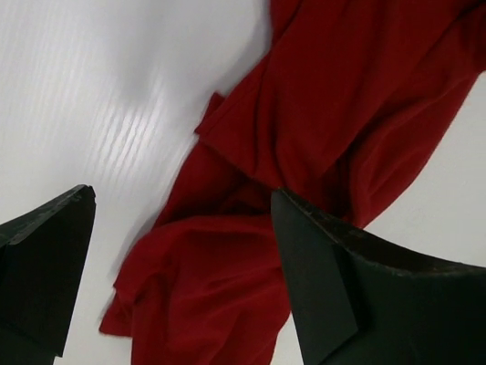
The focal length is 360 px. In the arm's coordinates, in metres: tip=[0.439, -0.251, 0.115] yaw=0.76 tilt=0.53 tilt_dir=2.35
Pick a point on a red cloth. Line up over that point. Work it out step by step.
Red cloth: at (305, 138)
Where the gripper would land: (188, 125)
Error right in the image ≈ 0.068 m
Error up in the image ≈ 0.002 m
Image right, in the arm's axes = (cos(yaw), sin(yaw)) = (cos(0.76), sin(0.76)) = (0.725, 0.689)
Image up, in the arm's axes = (-sin(yaw), cos(yaw)) = (-0.689, 0.725)
Move = error right · image right + error up · image up = 0.068 · (0.725, 0.689) + 0.002 · (-0.689, 0.725) = (0.048, 0.048) m
Goal = tip + move = (0.439, -0.251) + (0.048, 0.048) = (0.487, -0.203) m
Distance to move = √(0.048² + 0.048²) = 0.068 m
Already lined up (within 0.02 m)? 0.068 ≥ 0.02, so no
